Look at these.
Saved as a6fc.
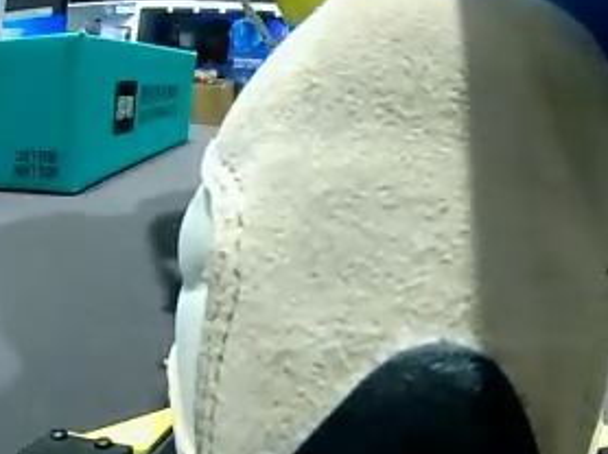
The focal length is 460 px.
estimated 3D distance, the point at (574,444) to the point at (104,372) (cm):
15.8
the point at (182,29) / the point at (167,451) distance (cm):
497.1
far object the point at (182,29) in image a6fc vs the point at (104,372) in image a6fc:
point at (182,29) in image a6fc
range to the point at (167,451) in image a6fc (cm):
9.0
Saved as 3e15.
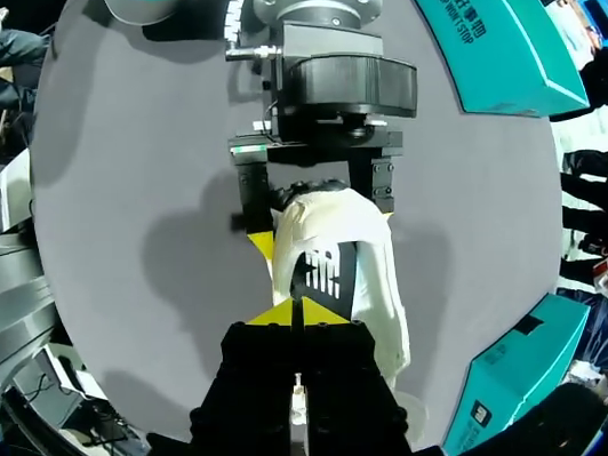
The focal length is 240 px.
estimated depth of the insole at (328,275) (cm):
19.9
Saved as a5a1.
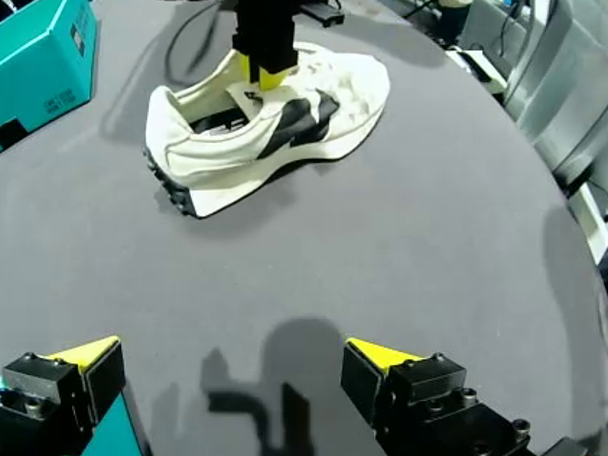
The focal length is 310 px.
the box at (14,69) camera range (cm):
22.3
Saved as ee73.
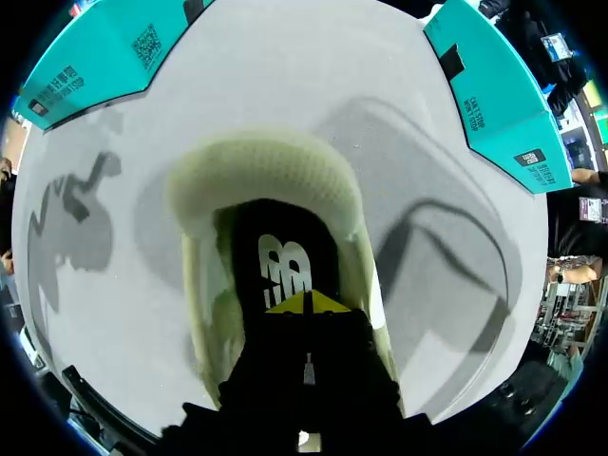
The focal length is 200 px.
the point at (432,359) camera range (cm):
16.7
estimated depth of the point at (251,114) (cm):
15.1
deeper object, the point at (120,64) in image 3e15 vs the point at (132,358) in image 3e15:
point at (132,358) in image 3e15
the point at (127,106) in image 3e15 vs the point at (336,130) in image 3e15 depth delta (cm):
3.8
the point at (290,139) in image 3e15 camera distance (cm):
15.4
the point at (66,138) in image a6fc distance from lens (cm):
36.4
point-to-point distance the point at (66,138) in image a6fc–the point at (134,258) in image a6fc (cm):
17.5
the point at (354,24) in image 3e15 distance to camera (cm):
11.8
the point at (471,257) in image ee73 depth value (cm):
18.5
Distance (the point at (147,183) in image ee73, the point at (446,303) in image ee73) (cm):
32.4
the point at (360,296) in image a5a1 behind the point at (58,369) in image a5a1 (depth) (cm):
21.1
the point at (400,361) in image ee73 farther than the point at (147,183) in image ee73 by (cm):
2.8
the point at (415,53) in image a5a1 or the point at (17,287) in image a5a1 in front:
point at (17,287) in image a5a1
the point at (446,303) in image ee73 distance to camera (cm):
17.4
